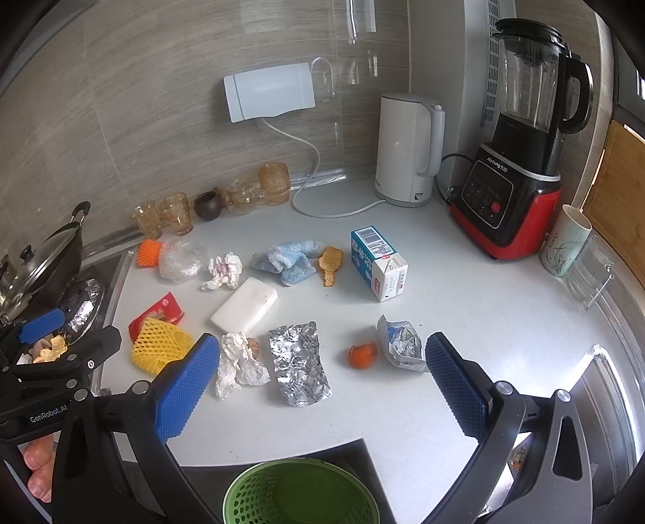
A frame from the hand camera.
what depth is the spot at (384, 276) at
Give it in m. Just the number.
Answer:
0.329
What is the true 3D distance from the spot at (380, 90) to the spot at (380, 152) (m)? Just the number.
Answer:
0.191
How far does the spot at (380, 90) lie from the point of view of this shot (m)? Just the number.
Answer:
0.512
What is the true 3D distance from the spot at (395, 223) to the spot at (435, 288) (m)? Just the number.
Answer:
0.185
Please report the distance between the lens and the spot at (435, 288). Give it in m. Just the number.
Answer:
0.380
